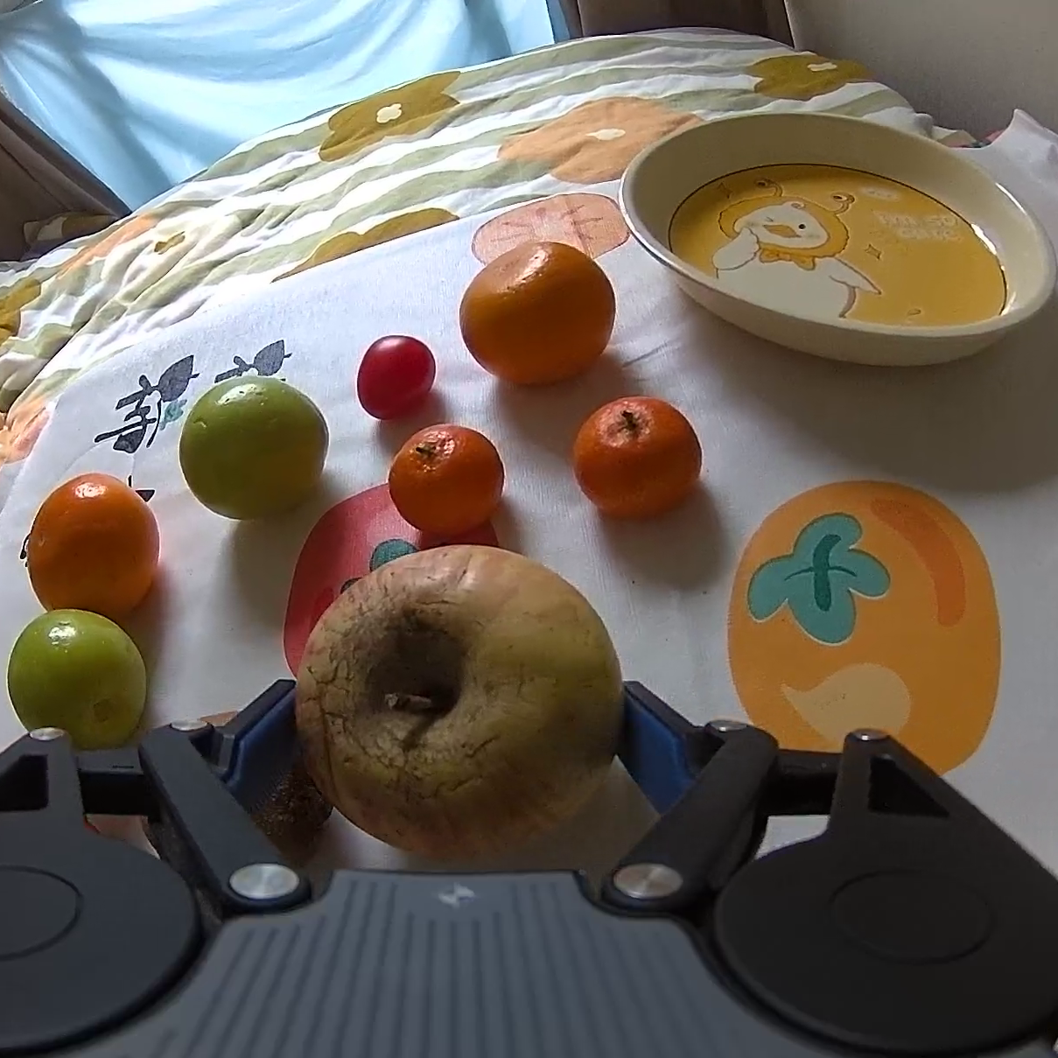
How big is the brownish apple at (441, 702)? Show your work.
Physical size ≈ 6.1 cm
Endpoints: (297, 702), (621, 702)
Apparent size = 621 − 297 = 324 px
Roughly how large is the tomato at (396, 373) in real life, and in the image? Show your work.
Physical size ≈ 3.3 cm
Endpoints: (396, 335), (396, 416)
Apparent size = 416 − 335 = 81 px
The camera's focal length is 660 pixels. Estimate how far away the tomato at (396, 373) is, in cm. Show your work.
Distance from the camera = focal length × physical size ÷ apparent size = 660 × 3.3 ÷ 81 = 26.9 cm
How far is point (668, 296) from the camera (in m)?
0.25
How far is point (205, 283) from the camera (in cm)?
84.3
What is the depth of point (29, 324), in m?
0.95
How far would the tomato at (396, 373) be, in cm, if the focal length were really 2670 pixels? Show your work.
Distance from the camera = focal length × physical size ÷ apparent size = 2670 × 3.3 ÷ 81 = 108.8 cm
